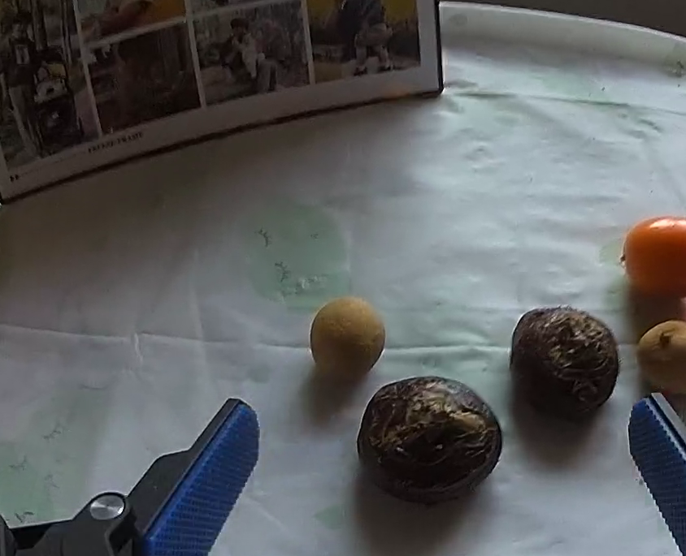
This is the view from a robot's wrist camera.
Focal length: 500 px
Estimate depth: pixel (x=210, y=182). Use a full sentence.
Looking through the camera, pixel (x=210, y=182) is about 252 millimeters away.
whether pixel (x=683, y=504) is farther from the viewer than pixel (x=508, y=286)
No
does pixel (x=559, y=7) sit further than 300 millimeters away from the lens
Yes
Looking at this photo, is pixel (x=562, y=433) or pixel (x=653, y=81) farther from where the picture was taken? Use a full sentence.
Checking pixel (x=562, y=433) against pixel (x=653, y=81), the farther from the camera turns out to be pixel (x=653, y=81).
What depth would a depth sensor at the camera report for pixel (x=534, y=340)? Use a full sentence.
The z-distance from the camera to pixel (x=534, y=340) is 153 millimeters.
